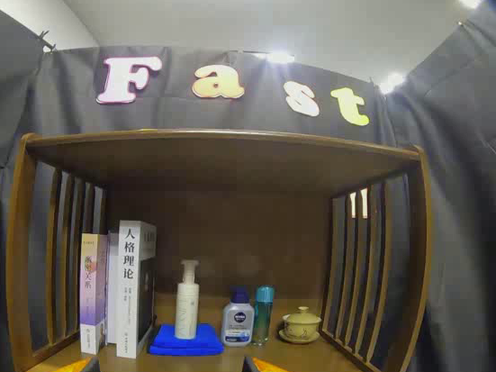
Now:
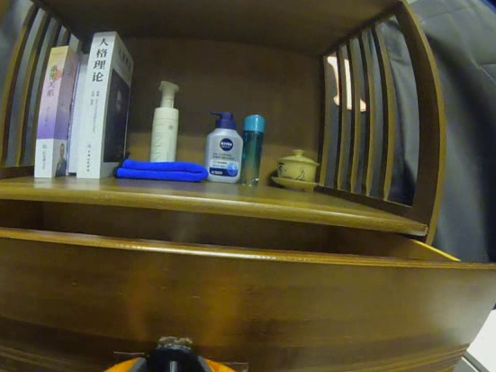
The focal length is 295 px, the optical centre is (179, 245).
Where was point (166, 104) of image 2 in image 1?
[188, 280]
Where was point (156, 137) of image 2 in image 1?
[179, 311]
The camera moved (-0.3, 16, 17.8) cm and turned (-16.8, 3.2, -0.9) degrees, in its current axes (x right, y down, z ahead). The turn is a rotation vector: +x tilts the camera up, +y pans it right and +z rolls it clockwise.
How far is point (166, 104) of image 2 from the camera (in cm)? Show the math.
Same point in image 1: (188, 280)
Lens distortion: too large to triangulate
Depth by eye ≈ 40.0 cm
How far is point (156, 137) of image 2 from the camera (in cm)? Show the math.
Same point in image 1: (179, 311)
Lens distortion: too large to triangulate
Depth by eye ≈ 41.4 cm
